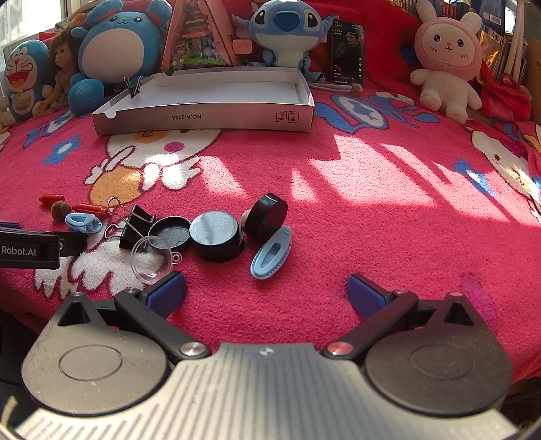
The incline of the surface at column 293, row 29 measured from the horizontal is 87°.
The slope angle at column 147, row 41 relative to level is 76°.
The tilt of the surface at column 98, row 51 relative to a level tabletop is 77°.
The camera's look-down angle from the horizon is 47°.
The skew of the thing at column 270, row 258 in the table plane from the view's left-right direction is 53°.
